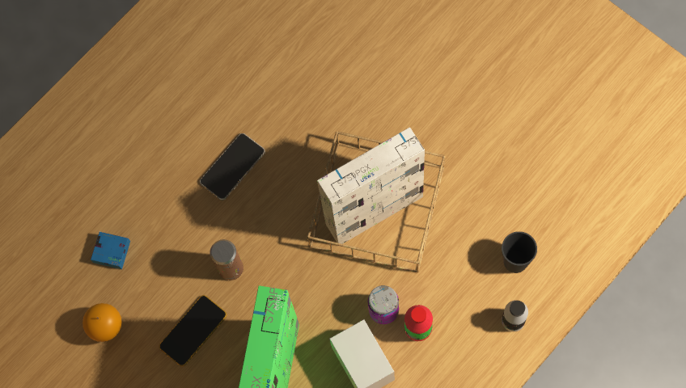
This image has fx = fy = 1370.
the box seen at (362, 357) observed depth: 269 cm
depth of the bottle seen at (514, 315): 269 cm
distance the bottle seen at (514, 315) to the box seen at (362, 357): 31 cm
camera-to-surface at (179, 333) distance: 281 cm
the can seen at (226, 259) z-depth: 272 cm
